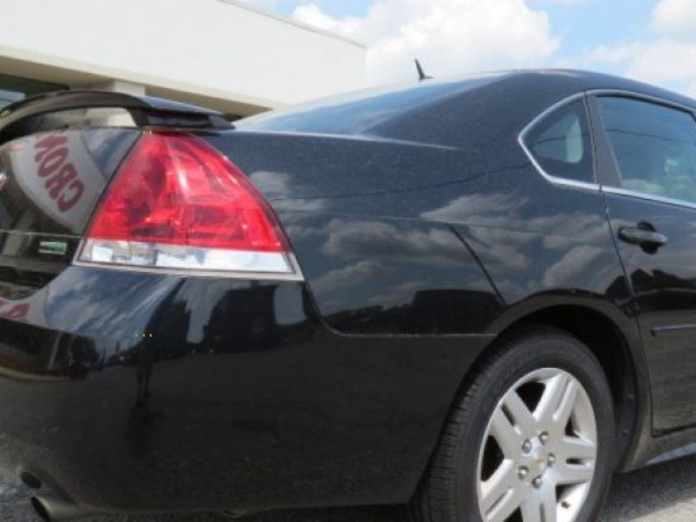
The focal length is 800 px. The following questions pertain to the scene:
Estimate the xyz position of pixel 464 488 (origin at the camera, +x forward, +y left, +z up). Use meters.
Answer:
(2.04, -0.30, -0.58)

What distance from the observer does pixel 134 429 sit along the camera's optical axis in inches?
67.8

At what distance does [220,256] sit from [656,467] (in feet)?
8.08

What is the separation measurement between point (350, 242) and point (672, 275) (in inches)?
49.2

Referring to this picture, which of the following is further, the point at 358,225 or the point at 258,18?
the point at 258,18

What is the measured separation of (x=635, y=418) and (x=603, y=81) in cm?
119

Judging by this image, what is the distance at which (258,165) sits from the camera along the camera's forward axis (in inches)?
75.8

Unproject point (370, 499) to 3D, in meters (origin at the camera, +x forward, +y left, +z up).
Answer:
(2.00, -0.06, -0.59)

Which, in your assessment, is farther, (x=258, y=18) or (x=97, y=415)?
(x=258, y=18)

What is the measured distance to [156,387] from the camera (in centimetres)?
172

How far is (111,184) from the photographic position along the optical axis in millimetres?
1920

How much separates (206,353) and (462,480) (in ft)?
2.48

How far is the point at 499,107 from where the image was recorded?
8.04ft

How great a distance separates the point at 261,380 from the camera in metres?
1.80

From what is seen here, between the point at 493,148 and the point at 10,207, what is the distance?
1.35 metres

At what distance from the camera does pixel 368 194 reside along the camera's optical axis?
78.9 inches

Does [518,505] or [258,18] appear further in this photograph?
[258,18]

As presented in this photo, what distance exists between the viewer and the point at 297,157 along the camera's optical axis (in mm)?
1990

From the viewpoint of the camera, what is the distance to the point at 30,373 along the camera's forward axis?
1810 millimetres

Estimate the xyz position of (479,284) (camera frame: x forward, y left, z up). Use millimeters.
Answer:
(2072, -342, -61)

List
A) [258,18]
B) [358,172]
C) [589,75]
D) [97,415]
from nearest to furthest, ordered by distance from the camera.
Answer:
[97,415] < [358,172] < [589,75] < [258,18]

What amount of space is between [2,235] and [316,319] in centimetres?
95

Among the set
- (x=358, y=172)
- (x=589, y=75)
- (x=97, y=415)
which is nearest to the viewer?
(x=97, y=415)
